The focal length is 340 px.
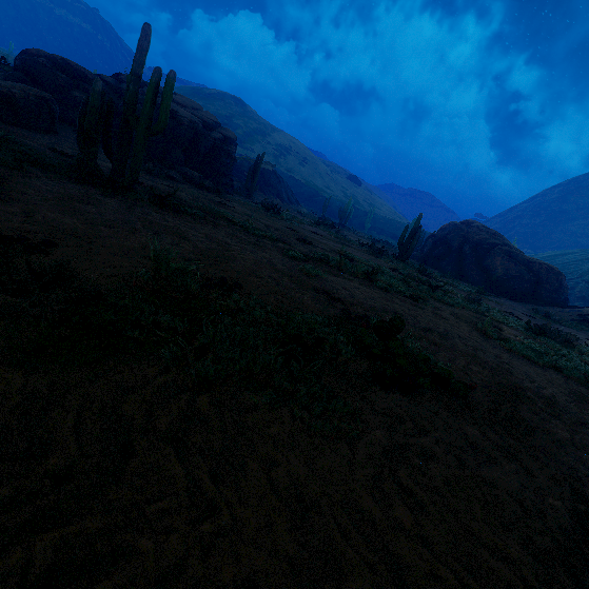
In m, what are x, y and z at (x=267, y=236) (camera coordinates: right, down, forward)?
(-0.82, -1.79, 10.32)

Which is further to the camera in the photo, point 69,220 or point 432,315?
point 432,315

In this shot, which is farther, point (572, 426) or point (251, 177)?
point (251, 177)

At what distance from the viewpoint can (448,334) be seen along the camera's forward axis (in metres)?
6.56

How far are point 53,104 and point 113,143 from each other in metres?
3.34

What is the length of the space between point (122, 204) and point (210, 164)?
49.4 ft

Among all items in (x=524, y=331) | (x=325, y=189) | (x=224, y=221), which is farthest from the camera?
(x=325, y=189)

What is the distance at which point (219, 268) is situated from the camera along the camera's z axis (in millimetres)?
5205

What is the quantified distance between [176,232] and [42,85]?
1770cm

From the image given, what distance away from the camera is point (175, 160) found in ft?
60.6

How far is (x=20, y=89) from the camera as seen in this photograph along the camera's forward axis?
13585 mm

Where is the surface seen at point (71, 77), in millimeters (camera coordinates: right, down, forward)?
(-12078, -11792, 18508)

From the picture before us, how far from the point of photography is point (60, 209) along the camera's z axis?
5.21m

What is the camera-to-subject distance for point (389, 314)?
6.33 m

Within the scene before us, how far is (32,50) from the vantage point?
1816 centimetres

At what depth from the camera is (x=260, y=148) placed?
227ft

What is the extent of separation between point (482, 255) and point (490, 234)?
2668 millimetres

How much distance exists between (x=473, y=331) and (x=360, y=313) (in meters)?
3.84

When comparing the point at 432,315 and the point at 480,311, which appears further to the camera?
the point at 480,311

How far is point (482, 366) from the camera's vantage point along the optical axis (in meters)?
5.33

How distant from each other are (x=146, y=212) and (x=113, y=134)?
14114mm

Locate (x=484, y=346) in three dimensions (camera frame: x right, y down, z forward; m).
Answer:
(3.91, 1.06, 6.80)

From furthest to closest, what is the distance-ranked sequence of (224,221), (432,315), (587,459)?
(224,221) > (432,315) > (587,459)
